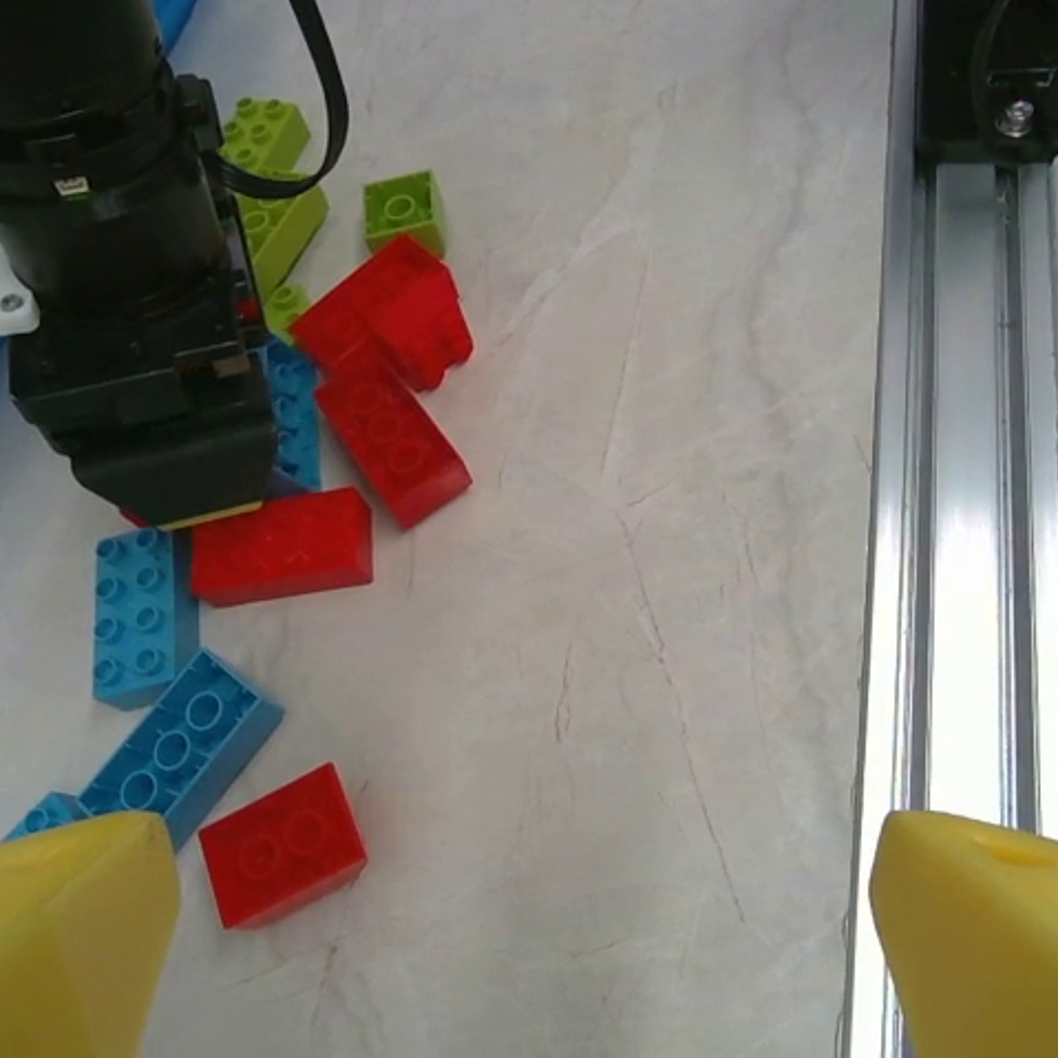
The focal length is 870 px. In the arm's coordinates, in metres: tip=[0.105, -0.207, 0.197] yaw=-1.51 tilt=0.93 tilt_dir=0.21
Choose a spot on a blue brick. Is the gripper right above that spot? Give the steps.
Blue brick: at (210, 721)
Where the gripper would land: (642, 920)
Offset right in the image ≈ -0.141 m
Offset up in the image ≈ 0.064 m
Image right, in the arm's axes = (cos(yaw), sin(yaw)) = (cos(-1.51), sin(-1.51)) = (0.061, -0.998)
Image up, in the arm's axes = (-sin(yaw), cos(yaw)) = (0.998, 0.061)
Move = offset right × image right + offset up × image up = -0.141 × (0.061, -0.998) + 0.064 × (0.998, 0.061) = (0.055, 0.145) m
Goal = tip + move = (0.105, -0.207) + (0.055, 0.145) = (0.160, -0.062) m
Distance to move = √(0.055² + 0.145²) = 0.155 m
Lined up (within 0.02 m)? 0.155 ≥ 0.02, so no
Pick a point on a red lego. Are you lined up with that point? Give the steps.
Red lego: at (286, 849)
Where the gripper would land: (642, 920)
Offset right in the image ≈ -0.105 m
Offset up in the image ≈ 0.020 m
Image right, in the arm's axes = (cos(yaw), sin(yaw)) = (cos(-1.51), sin(-1.51)) = (0.061, -0.998)
Image up, in the arm's axes = (-sin(yaw), cos(yaw)) = (0.998, 0.061)
Move = offset right × image right + offset up × image up = -0.105 × (0.061, -0.998) + 0.020 × (0.998, 0.061) = (0.014, 0.106) m
Goal = tip + move = (0.105, -0.207) + (0.014, 0.106) = (0.119, -0.101) m
Distance to move = √(0.014² + 0.106²) = 0.107 m
Lined up (within 0.02 m)? 0.107 ≥ 0.02, so no
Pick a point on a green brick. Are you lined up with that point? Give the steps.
Green brick: at (403, 206)
Where the gripper would land: (642, 920)
Offset right in the image ≈ -0.080 m
Offset up in the image ≈ 0.280 m
Image right, in the arm's axes = (cos(yaw), sin(yaw)) = (cos(-1.51), sin(-1.51)) = (0.061, -0.998)
Image up, in the arm's axes = (-sin(yaw), cos(yaw)) = (0.998, 0.061)
Move = offset right × image right + offset up × image up = -0.080 × (0.061, -0.998) + 0.280 × (0.998, 0.061) = (0.275, 0.097) m
Goal = tip + move = (0.105, -0.207) + (0.275, 0.097) = (0.380, -0.110) m
Distance to move = √(0.275² + 0.097²) = 0.292 m
Lined up (within 0.02 m)? 0.292 ≥ 0.02, so no
